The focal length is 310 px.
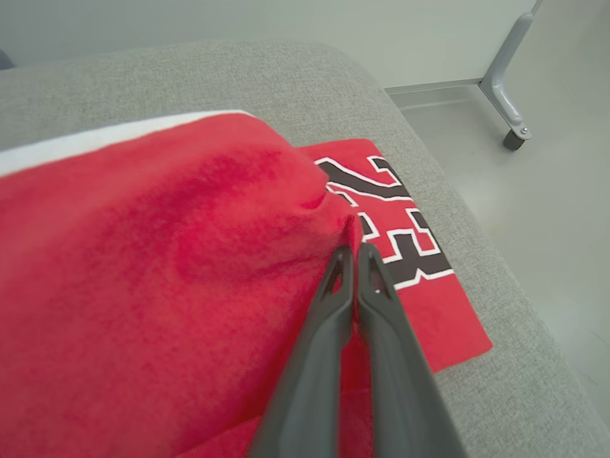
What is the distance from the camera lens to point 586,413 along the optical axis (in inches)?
5.35

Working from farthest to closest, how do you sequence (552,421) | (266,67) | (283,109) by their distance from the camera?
(266,67) → (283,109) → (552,421)

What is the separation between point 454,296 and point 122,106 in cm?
22.9

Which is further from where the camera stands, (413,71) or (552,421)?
(413,71)

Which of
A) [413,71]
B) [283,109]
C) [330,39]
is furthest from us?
[413,71]

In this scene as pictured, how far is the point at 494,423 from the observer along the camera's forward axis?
134 millimetres

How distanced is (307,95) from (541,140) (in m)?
0.691

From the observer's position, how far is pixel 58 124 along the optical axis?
0.654 ft

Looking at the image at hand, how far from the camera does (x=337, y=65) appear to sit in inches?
10.67

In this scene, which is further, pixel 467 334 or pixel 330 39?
pixel 330 39

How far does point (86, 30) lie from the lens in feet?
1.536

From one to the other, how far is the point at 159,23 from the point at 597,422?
2.124ft

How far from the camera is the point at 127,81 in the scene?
22.8 cm

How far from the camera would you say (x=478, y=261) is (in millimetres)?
174

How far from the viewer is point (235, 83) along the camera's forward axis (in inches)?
9.35

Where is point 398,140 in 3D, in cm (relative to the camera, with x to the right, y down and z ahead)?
(6.8, -6.4, 22.0)

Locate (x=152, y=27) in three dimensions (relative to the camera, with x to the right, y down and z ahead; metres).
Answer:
(-0.229, -0.303, 0.488)

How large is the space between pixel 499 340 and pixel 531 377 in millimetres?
23

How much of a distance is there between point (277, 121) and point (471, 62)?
0.677m

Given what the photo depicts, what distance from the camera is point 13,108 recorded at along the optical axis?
0.205 meters

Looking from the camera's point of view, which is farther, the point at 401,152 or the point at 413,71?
the point at 413,71

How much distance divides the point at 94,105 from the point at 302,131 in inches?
5.21

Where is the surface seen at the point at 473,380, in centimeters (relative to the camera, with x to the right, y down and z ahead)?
(8.2, 7.4, 14.3)
